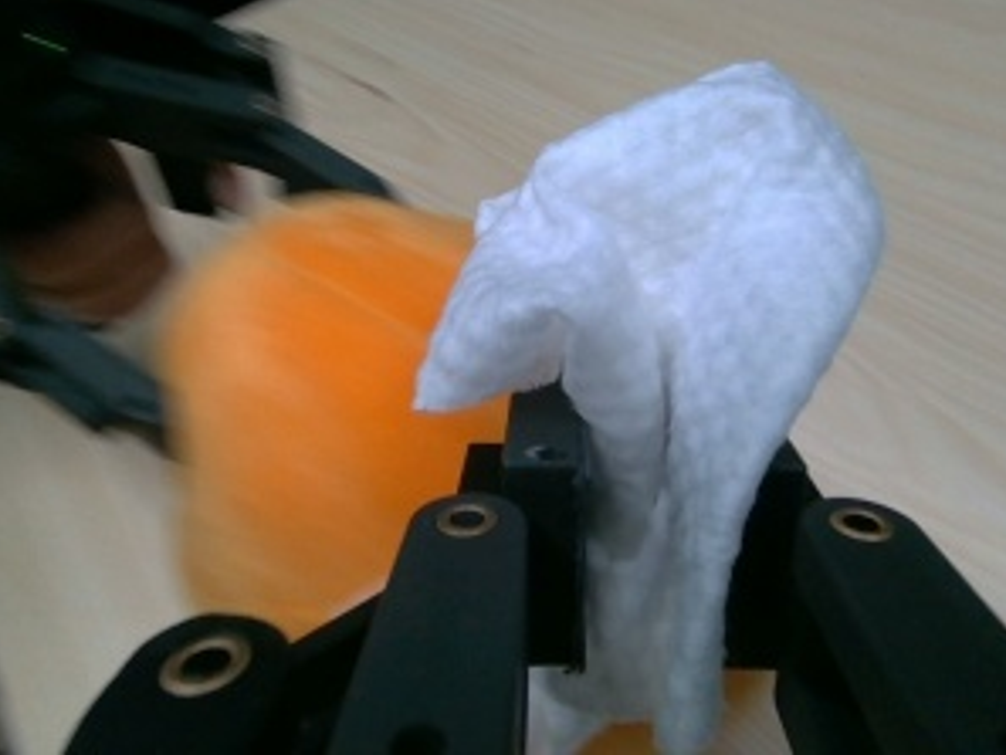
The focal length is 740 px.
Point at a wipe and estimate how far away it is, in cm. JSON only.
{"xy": [679, 316], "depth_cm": 8.2}
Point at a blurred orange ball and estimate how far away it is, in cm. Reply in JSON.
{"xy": [289, 401], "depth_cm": 10.3}
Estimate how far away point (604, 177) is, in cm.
8.5
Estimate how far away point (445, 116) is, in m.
0.386
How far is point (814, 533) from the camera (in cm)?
6.7
